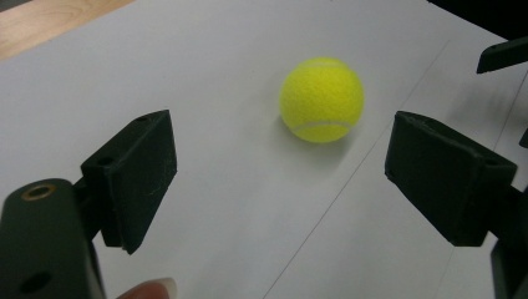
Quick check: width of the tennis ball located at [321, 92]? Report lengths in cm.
6.1 cm
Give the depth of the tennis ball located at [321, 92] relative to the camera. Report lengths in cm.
18.9 cm
